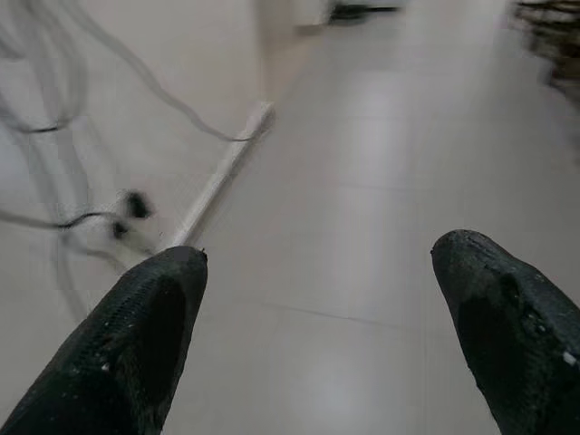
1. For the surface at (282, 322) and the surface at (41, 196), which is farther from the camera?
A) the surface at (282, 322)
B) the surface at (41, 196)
A
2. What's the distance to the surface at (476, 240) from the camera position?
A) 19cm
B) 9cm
B
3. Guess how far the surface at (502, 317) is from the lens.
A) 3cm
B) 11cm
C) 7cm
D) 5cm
C
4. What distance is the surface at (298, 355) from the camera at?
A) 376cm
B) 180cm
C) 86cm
C
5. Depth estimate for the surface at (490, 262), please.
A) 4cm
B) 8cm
B
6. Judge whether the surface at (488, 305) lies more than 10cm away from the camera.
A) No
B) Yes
A
